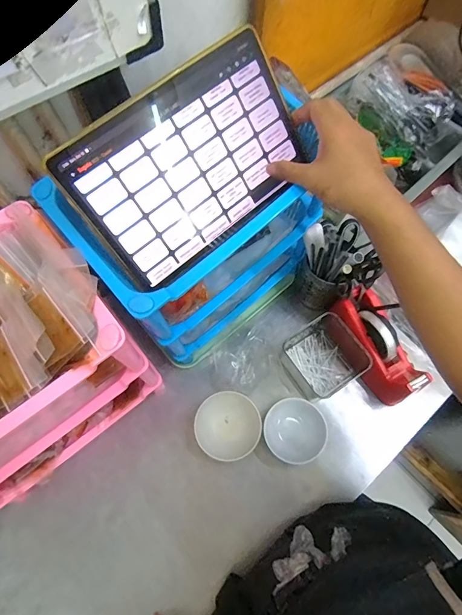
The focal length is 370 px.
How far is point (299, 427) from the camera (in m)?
0.590
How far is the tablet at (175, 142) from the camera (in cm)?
39.2
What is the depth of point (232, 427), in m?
0.602
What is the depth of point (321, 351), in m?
0.618
